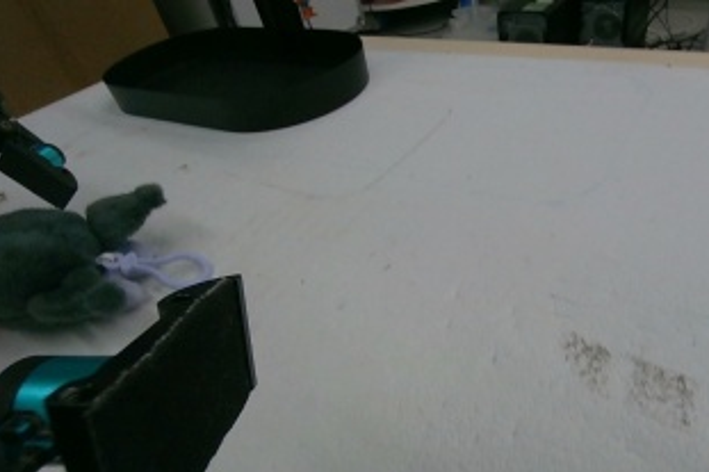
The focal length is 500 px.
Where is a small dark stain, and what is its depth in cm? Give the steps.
Pixel: (589, 356)
Edge pixels: (567, 352), (607, 373)
Size in pixels = √((607 − 567)² + (373 − 352)²) = 45 px
Physical size ≈ 1.7 cm
Depth = focal length × physical size ÷ size in pixels = 500 × 1.7 ÷ 45 = 18.9 cm
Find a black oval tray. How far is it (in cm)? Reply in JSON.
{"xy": [242, 80], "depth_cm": 50.3}
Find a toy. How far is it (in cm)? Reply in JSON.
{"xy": [33, 281], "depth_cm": 22.8}
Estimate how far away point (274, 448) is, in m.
0.186
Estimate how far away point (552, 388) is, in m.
0.186
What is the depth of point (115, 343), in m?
0.242
